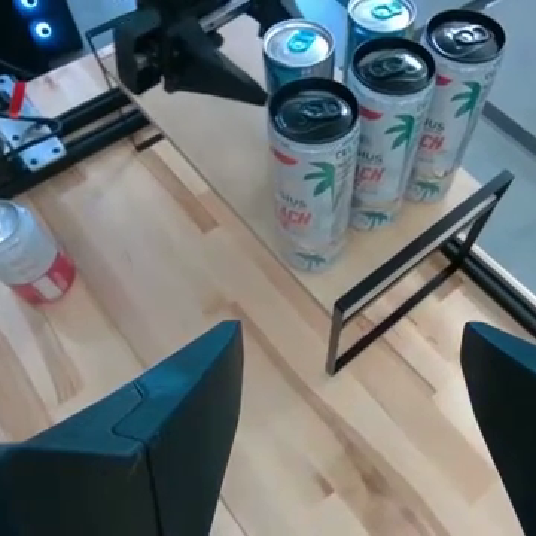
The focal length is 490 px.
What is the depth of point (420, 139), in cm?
37.4
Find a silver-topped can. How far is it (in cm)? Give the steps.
Pixel: (297, 42)
Edges: (263, 58), (334, 52)
Size in the image = √((334 - 263)² + (58 - 52)²) = 71 px
Actual size ≈ 4.5 cm
Depth = focal length × actual size / size in the image = 490 × 4.5 / 71 = 31.1 cm
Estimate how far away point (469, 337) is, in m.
0.105
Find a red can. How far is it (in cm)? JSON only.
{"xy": [2, 235], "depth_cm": 45.2}
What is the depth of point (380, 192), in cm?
38.2
